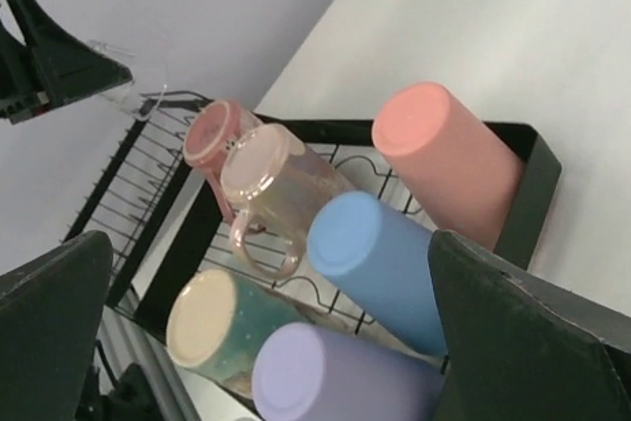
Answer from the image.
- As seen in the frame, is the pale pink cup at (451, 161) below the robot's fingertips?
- No
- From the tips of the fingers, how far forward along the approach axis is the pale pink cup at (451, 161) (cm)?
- 14.7 centimeters
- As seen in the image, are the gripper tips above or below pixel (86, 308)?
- Above
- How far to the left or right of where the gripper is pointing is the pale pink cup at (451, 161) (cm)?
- Right by 11.5 centimeters
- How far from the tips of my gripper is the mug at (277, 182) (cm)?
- 31.6 centimeters
